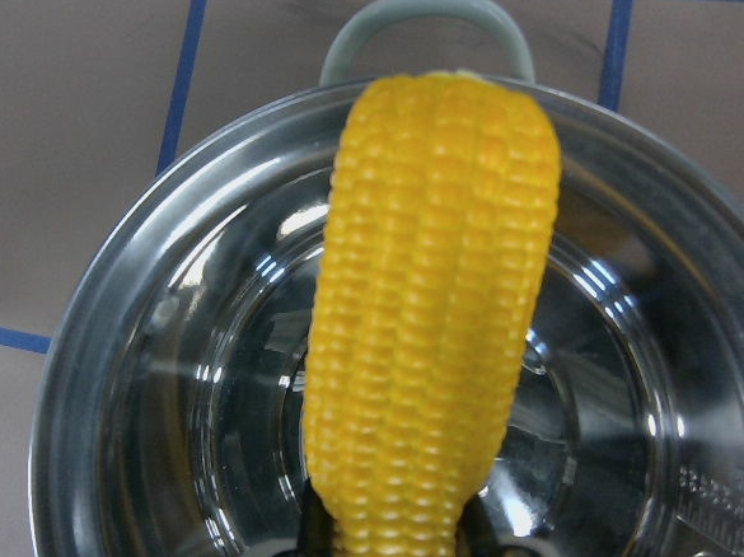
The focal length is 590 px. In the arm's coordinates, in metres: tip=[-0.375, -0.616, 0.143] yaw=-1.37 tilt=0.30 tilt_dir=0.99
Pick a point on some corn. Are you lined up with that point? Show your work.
Corn: at (445, 178)
Spot straight below the gripper: (386, 513)
Error right in the picture ≈ 0.021 m
Error up in the picture ≈ 0.077 m
Picture right, in the arm's axes = (cos(yaw), sin(yaw)) = (cos(-1.37), sin(-1.37)) = (0.199, -0.980)
Picture up, in the arm's axes = (-sin(yaw), cos(yaw)) = (0.980, 0.199)
Move = error right × picture right + error up × picture up = 0.021 × (0.199, -0.980) + 0.077 × (0.980, 0.199) = (0.080, -0.005) m
New position = tip + move = (-0.375, -0.616) + (0.080, -0.005) = (-0.295, -0.621) m
Distance to move = √(0.080² + (-0.005)²) = 0.080 m
Lined up (within 0.02 m)? 0.080 ≥ 0.02, so no
